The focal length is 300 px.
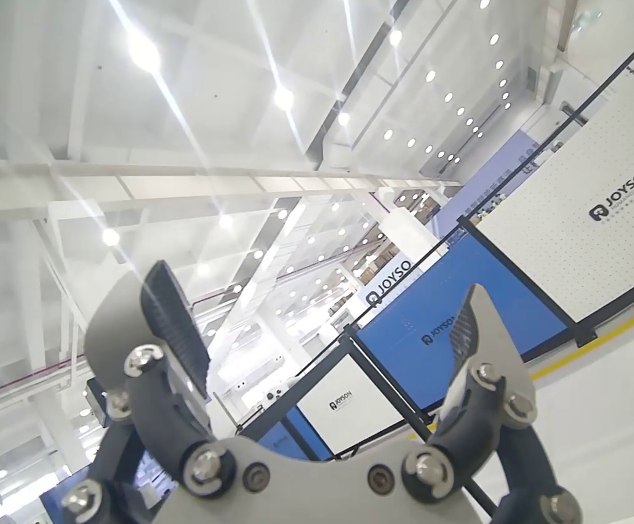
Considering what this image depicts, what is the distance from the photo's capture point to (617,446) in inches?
41.25

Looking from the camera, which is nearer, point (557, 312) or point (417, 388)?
point (557, 312)

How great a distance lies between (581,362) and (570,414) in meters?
0.467

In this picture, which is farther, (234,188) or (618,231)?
(234,188)

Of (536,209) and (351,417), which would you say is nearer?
(536,209)

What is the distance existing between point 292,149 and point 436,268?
8321mm

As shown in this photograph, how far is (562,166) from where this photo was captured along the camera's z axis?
1823mm

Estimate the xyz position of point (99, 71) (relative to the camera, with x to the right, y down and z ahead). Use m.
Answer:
(-3.997, -3.500, 5.233)

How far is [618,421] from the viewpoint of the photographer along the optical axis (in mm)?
1153

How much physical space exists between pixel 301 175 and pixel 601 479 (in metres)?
10.201

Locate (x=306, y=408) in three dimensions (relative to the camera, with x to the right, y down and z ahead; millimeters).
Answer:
(-125, 1723, 3418)

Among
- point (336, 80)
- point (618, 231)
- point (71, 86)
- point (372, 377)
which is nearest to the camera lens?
point (372, 377)

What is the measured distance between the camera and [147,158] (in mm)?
6930

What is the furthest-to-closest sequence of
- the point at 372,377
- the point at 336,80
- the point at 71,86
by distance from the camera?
the point at 336,80, the point at 71,86, the point at 372,377

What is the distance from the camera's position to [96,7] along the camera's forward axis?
4.301 metres

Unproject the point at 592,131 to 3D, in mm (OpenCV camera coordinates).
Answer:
(1666, -795, 1691)

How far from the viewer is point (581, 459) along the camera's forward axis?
114.7cm

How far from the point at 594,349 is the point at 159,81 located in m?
7.741

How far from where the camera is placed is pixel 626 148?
5.258ft

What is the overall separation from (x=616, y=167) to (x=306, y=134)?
29.056 feet

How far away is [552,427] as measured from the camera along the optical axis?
4.808ft

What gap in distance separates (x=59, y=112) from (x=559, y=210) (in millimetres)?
7201

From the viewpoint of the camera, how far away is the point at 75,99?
16.196 ft
